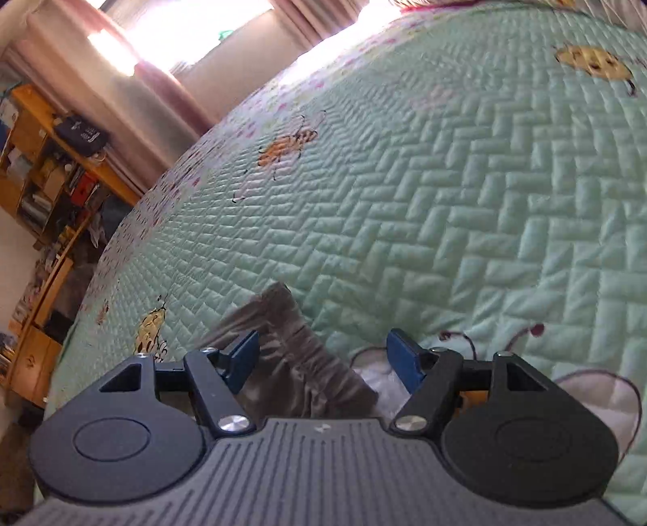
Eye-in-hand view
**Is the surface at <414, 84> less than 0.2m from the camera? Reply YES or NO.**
NO

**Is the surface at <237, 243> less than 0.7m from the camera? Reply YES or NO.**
YES

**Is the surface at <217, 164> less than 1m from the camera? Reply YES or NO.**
YES

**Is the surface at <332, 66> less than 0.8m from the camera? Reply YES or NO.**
YES

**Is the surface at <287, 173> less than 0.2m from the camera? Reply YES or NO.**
NO

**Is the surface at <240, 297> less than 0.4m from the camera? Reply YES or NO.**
YES

